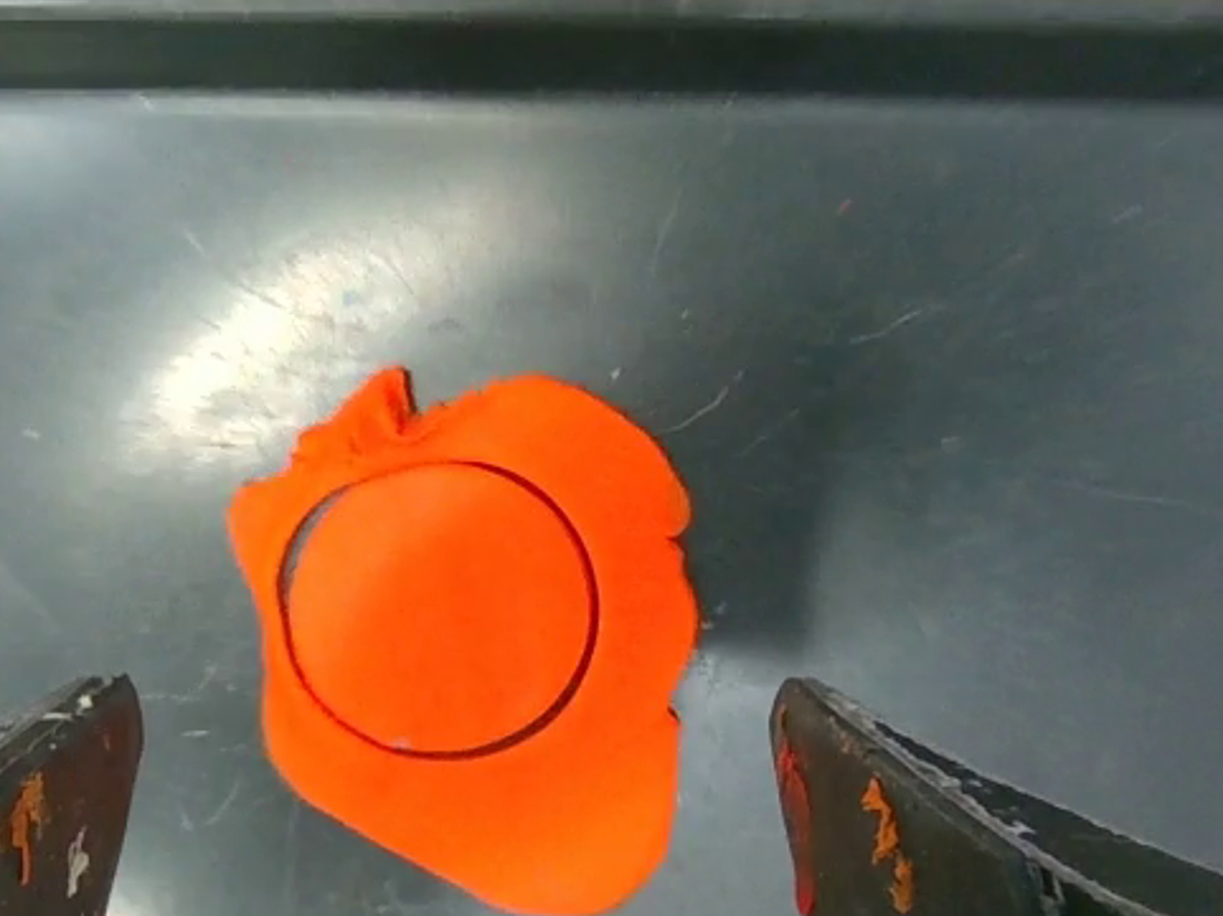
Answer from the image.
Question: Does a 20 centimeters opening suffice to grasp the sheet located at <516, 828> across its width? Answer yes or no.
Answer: Yes

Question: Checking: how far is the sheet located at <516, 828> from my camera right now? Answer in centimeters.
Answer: 24.0

